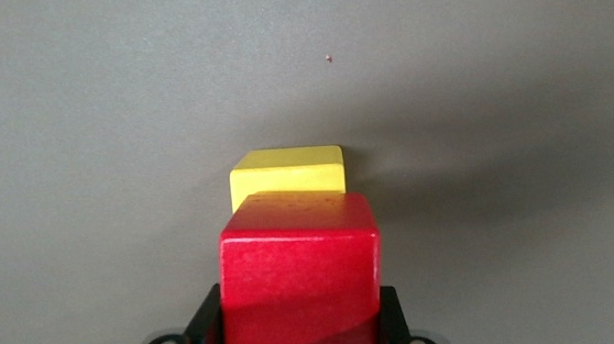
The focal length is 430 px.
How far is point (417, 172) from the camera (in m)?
0.235
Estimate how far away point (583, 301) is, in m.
0.250
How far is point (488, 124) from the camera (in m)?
0.231
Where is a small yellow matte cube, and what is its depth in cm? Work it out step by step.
Location: (288, 175)
Endpoints: (230, 184), (344, 163)
Span in pixels = √((344 − 230)² + (184 − 163)²) = 116 px
True span ≈ 5.1 cm
Depth = focal length × true span ÷ span in pixels = 430 × 5.1 ÷ 116 = 18.9 cm
